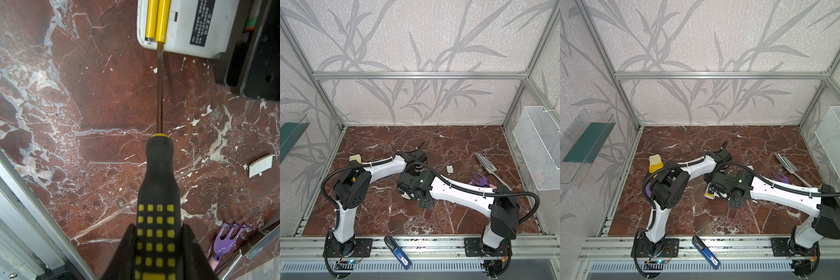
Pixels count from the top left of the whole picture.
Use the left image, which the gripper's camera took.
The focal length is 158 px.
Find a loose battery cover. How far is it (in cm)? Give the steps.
Location: (260, 166)
Endpoints: (248, 172), (272, 160)
Span in the image = √((272 - 248)² + (172 - 160)²) = 27 px
Physical span ≈ 5.1 cm
Depth = focal length × physical span / span in the image = 158 × 5.1 / 27 = 29.8 cm
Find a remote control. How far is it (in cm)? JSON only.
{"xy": [195, 24], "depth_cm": 14.9}
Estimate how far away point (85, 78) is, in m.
0.16
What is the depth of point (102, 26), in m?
0.15
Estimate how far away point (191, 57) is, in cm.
18.0
